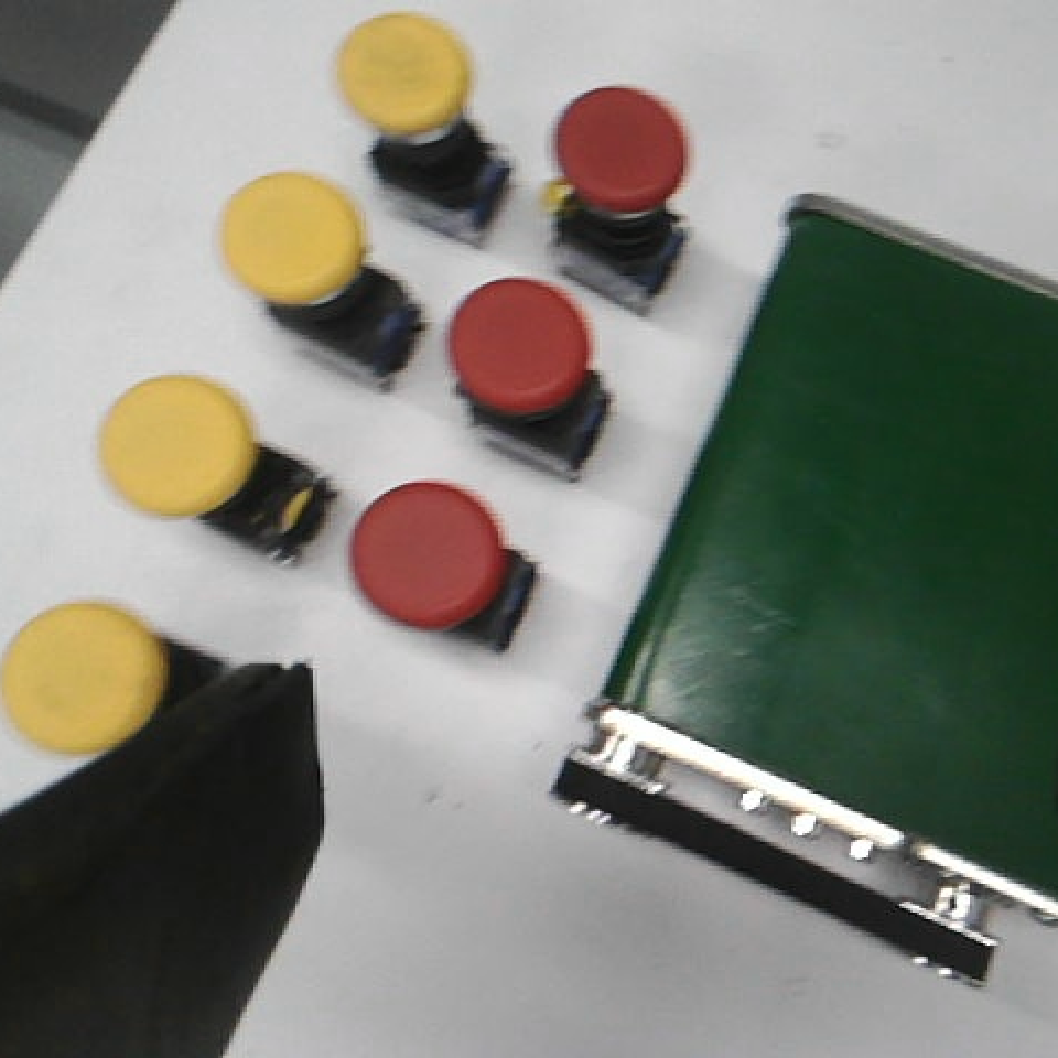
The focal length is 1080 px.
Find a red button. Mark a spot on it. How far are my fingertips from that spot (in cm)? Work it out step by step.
Where the fingertips would meet: at (687, 793), depth ≈ 11.6 cm
Red button: at (428, 552), depth ≈ 26.8 cm
Forward = object depth - fingertip depth = 26.8 - 11.6 = 15.2 cm
Right of the fingertips ≈ -6.4 cm
Down from the fingertips ≈ -1.6 cm
Straight-line distance = √(forward² + right² + down²) = √(15.2² + (-6.4)² + (-1.6)²) = 16.6 cm
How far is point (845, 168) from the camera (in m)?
0.38
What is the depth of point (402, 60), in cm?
30.1
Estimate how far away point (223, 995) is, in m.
0.09
